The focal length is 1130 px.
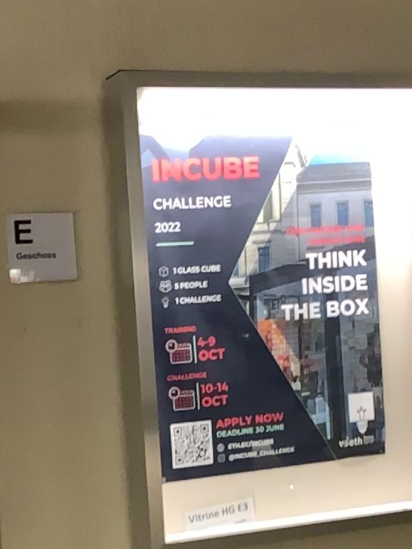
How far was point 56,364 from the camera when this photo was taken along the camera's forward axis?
3.47 metres

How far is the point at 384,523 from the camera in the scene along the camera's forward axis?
391cm

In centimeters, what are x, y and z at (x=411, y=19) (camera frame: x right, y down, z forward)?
(70, -86, 400)

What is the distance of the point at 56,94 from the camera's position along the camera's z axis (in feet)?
11.5

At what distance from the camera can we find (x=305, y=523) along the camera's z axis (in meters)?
3.71

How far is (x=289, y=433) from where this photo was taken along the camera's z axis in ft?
12.2

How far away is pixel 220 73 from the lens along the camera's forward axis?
147 inches

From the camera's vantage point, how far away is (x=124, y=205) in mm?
3541

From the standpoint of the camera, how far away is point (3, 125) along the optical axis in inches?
135

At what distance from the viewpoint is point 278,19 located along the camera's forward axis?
3.81m

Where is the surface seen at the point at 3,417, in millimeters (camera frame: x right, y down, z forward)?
(-614, 430, 3378)
